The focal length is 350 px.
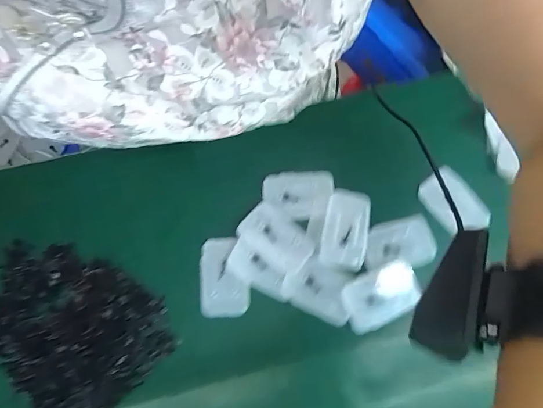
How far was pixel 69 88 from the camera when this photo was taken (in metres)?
0.206

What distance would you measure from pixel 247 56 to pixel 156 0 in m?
0.051

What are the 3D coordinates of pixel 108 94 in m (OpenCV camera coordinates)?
(-0.101, -0.068, 0.216)

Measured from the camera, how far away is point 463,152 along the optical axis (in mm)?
378

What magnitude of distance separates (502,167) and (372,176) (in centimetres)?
13.4

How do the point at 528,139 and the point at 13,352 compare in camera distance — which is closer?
the point at 528,139

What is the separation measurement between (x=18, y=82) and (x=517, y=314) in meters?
0.284

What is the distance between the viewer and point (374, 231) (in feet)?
1.123

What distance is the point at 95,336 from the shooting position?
0.312m

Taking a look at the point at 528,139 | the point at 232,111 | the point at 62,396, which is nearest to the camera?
the point at 528,139

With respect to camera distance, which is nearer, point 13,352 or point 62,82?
point 62,82

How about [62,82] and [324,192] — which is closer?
[62,82]

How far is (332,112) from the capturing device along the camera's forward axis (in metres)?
0.448

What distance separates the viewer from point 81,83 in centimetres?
20.9

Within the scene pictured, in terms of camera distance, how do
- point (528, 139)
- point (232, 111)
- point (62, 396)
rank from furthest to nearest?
point (62, 396)
point (232, 111)
point (528, 139)

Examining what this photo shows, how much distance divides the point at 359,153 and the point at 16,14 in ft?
1.168

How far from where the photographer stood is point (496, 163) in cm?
35.9

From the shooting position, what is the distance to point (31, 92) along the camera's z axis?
196mm

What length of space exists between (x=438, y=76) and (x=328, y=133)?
0.141m

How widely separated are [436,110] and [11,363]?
49.5 cm

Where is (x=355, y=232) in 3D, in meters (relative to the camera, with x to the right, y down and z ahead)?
(0.081, 0.028, 0.335)

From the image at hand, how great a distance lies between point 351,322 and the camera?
1.049 ft

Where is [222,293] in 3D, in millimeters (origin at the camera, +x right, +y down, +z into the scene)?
(-46, 83, 326)
